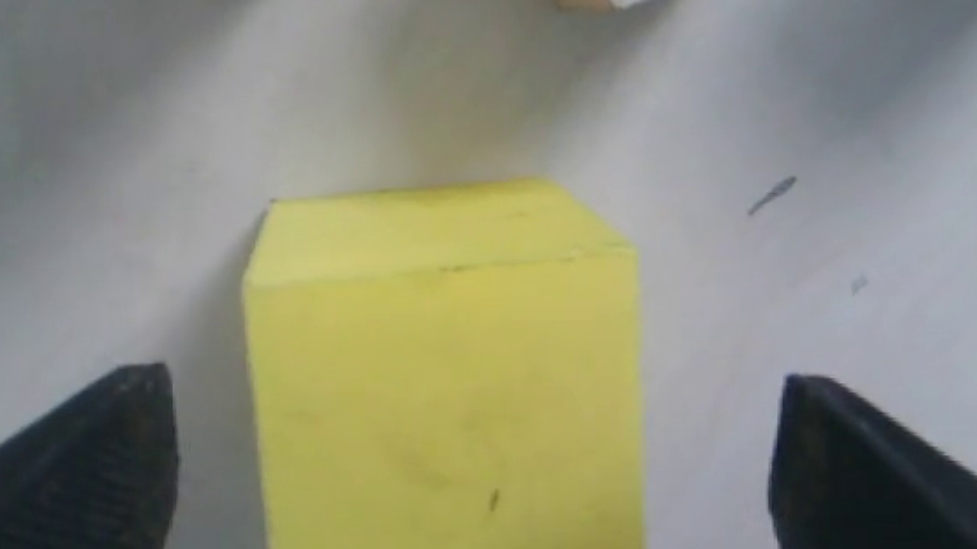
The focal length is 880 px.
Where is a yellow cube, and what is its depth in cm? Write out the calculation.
Pixel: (447, 438)
Edge pixels: (258, 427), (641, 392)
Size in the image = √((641 - 258)² + (427 - 392)²) = 385 px
Real size ≈ 5.7 cm
Depth = focal length · real size / size in the image = 880 · 5.7 / 385 = 13.0 cm
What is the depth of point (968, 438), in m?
0.222
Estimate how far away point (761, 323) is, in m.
0.206
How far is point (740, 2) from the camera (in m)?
0.189
